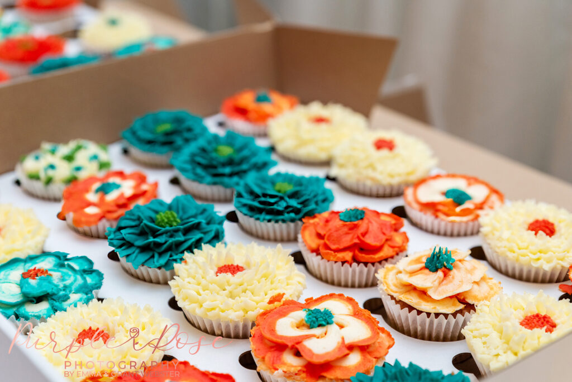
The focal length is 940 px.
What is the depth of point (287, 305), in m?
0.557
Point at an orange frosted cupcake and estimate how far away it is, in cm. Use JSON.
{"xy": [352, 245], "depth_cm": 61.4}
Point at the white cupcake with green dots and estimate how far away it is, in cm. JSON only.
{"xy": [60, 167], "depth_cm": 70.4}
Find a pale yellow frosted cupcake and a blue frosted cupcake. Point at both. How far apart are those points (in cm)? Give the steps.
Pale yellow frosted cupcake: pixel (234, 286), depth ≈ 56.9 cm
Blue frosted cupcake: pixel (163, 236), depth ≈ 61.3 cm
Difference across the image ≈ 5.6 cm
Depth difference = 61.3 - 56.9 = 4.4 cm
Straight-line distance = √(difference across the image² + depth difference²) = √(5.6² + 4.4²) = 7.1 cm
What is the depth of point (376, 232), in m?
0.620
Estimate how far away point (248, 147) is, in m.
0.727
